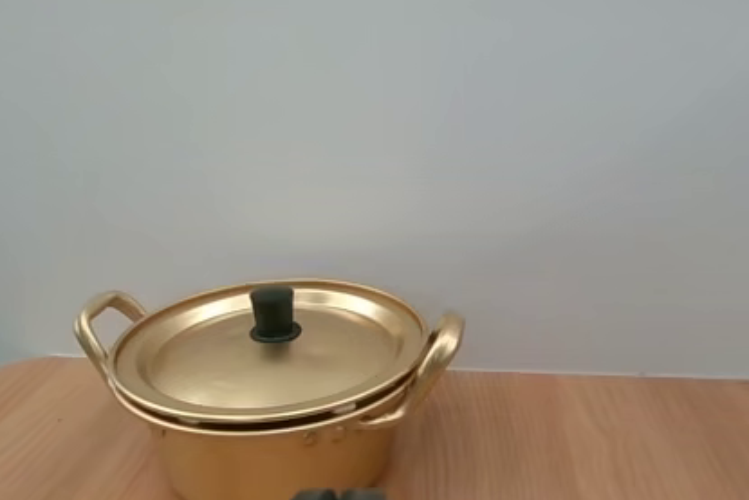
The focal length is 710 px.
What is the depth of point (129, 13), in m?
0.41
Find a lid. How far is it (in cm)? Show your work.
Location: (262, 352)
Endpoints: (110, 366), (425, 340)
Span in the image = √((425 − 110)² + (366 − 340)²) = 316 px
True span ≈ 16.1 cm
Depth = focal length × true span / span in the image = 710 × 16.1 / 316 = 36.2 cm
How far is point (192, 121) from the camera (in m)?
0.44
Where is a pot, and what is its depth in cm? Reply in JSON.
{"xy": [273, 392], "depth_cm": 33.1}
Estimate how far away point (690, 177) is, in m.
0.44
